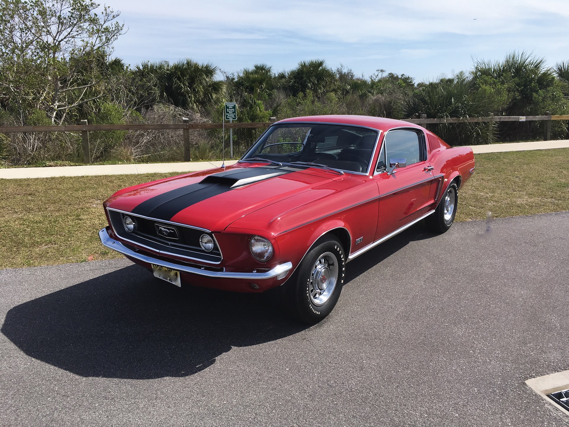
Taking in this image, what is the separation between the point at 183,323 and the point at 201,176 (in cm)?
148

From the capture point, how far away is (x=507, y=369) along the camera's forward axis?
3.04m

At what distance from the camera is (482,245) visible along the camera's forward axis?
5688 millimetres

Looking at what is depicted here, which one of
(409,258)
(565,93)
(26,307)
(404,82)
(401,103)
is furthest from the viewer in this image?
(404,82)

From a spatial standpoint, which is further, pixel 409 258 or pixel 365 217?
pixel 409 258

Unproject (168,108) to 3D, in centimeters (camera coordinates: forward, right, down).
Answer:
(1748, -434, -394)

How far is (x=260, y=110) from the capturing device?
14.6 m

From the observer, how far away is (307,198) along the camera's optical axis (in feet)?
11.8

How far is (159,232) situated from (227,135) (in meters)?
10.5

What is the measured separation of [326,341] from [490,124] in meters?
15.6

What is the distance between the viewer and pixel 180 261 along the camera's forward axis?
337cm

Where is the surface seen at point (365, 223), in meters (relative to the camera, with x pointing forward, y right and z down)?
(4.11, 0.71, 0.09)

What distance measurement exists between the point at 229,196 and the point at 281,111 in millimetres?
12344

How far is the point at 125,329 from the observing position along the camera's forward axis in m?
3.56

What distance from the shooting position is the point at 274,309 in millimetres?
3949

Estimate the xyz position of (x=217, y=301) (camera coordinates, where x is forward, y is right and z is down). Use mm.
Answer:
(4082, -591, 770)

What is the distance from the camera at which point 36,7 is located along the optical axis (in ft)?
45.4

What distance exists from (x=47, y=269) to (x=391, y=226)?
3534 millimetres

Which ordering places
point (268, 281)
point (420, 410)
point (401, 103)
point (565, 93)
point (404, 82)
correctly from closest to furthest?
point (420, 410)
point (268, 281)
point (401, 103)
point (565, 93)
point (404, 82)

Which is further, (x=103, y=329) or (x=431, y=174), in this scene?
(x=431, y=174)

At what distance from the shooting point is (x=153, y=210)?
355 centimetres

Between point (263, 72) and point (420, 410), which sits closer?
point (420, 410)

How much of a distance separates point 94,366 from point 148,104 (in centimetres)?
1725
